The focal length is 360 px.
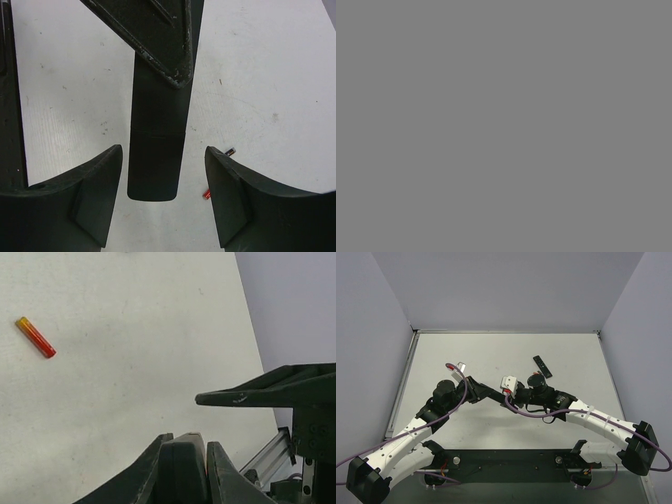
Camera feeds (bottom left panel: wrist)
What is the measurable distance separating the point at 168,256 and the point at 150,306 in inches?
4.23

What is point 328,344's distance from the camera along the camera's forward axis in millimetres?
713

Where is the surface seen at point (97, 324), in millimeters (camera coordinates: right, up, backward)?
(-79, 60, -423)

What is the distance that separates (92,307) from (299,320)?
482 mm

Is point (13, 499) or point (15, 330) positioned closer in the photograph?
point (13, 499)

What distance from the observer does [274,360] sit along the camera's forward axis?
78.5 cm

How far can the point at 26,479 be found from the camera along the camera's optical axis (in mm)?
321

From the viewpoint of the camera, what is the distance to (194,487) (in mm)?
93

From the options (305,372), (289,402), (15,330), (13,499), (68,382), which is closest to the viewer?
(289,402)

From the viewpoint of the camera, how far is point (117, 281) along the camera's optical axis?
18.27 inches

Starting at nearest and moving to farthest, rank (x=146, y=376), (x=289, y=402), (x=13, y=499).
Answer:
(x=289, y=402) < (x=13, y=499) < (x=146, y=376)

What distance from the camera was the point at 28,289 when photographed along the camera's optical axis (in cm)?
36.2

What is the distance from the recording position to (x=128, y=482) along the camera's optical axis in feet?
0.313

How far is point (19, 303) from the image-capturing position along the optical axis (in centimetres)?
35.2

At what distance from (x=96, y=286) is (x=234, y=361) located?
0.326 metres

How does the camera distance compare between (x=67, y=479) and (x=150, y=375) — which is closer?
(x=67, y=479)

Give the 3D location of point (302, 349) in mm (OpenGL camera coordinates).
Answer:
(286, 61, -745)

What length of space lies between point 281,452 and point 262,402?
0.642m

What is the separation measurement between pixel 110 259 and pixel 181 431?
0.242 metres

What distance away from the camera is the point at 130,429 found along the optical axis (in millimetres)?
430

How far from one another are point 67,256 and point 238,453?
0.412 meters

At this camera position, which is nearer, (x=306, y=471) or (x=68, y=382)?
(x=306, y=471)

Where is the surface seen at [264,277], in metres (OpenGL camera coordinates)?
(0.207, 0.215, -0.767)
